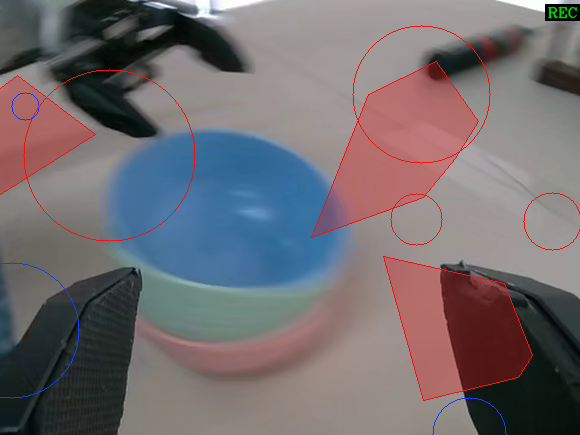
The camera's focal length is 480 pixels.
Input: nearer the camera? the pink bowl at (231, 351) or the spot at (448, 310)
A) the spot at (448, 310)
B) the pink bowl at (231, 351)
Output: A
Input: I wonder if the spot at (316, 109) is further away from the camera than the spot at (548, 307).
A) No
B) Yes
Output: B
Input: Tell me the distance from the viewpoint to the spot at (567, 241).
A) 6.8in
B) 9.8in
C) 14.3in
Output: C
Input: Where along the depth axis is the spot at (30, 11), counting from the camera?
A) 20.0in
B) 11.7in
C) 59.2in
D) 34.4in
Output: B
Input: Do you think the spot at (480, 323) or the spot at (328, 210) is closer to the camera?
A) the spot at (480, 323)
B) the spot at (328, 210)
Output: A
